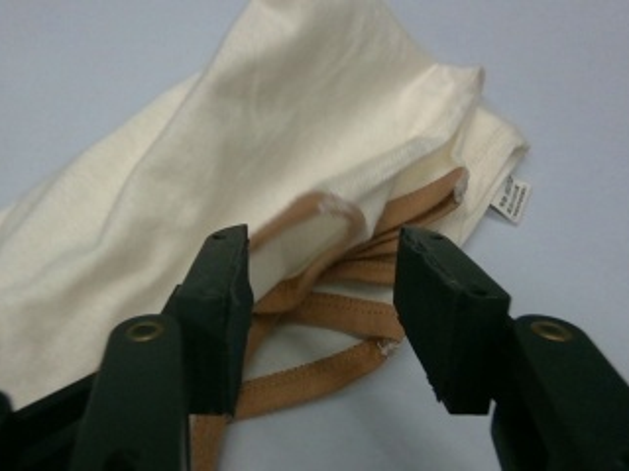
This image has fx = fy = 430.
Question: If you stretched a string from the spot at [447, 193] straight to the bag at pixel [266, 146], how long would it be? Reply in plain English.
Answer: The direct distance between the spot at [447, 193] and the bag at pixel [266, 146] works out to 7.0cm.

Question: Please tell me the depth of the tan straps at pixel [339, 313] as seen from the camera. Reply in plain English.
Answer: The tan straps at pixel [339, 313] sit 15.0cm from the camera.

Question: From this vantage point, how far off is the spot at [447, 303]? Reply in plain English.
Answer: Looking through the camera, the spot at [447, 303] is about 7.6cm away.

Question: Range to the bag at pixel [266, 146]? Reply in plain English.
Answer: The depth of the bag at pixel [266, 146] is 16.6cm.

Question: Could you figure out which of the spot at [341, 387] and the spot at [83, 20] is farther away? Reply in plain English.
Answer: Between the spot at [341, 387] and the spot at [83, 20], the one lying at greater depth is the spot at [83, 20].

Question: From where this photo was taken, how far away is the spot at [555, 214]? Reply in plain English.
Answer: In this image, the depth of the spot at [555, 214] is roughly 17.4cm.

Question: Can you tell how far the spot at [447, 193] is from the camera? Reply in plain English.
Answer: The image puts the spot at [447, 193] at a depth of 16.0cm.

